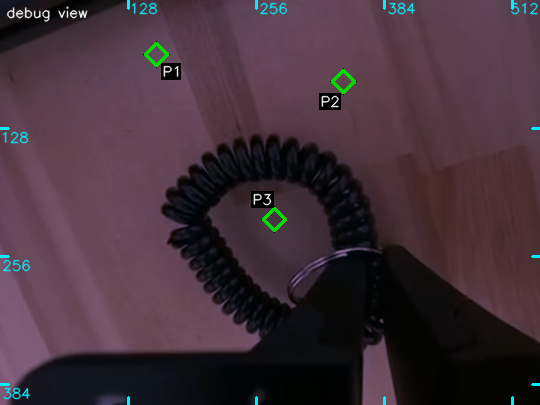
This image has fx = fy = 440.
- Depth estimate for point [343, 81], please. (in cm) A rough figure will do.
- Roughly 10 cm.
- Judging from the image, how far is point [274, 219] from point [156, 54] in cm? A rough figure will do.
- Roughly 5 cm.
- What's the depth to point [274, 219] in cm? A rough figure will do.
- Roughly 11 cm.
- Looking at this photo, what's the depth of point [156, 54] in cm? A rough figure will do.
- Roughly 11 cm.
